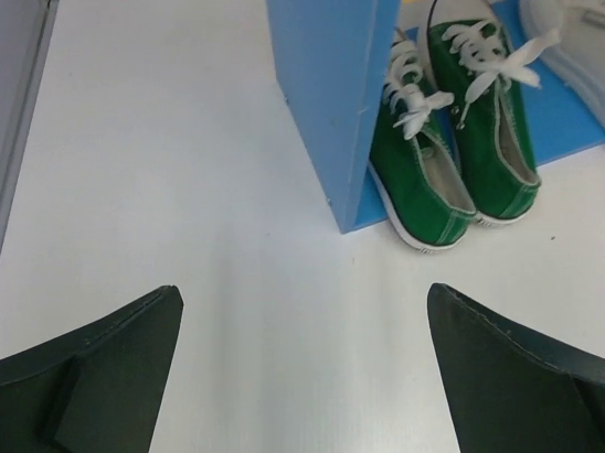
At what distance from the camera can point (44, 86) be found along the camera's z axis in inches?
19.44

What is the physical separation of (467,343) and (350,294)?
0.286 meters

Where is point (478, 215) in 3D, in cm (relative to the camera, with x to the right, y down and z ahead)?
(15.9, -1.0, 38.9)

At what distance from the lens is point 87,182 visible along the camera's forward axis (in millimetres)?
448

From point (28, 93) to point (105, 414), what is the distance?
0.541 m

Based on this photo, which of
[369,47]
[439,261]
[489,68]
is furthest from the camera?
[439,261]

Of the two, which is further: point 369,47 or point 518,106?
point 518,106

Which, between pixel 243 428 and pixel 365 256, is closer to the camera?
pixel 243 428

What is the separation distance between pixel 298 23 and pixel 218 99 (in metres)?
0.190

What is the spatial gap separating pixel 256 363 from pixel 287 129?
24.0cm

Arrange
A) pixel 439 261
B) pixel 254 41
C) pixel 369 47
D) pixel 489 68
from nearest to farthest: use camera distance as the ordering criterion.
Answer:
pixel 369 47, pixel 489 68, pixel 439 261, pixel 254 41

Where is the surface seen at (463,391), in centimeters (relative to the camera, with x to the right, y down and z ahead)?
(4.3, 4.5, 11.5)

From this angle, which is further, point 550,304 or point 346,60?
point 550,304

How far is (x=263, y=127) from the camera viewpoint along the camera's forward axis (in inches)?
18.22

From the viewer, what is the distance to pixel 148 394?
0.384 ft

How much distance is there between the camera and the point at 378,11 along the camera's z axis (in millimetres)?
180

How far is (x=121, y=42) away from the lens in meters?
0.512

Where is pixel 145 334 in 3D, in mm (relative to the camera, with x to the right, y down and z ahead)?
(-43, 29, 116)

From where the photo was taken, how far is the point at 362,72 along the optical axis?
214 mm

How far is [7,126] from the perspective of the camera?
0.494 metres

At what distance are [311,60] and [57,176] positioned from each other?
1.011ft

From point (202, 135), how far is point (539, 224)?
0.352m

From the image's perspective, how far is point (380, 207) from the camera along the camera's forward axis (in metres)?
0.413
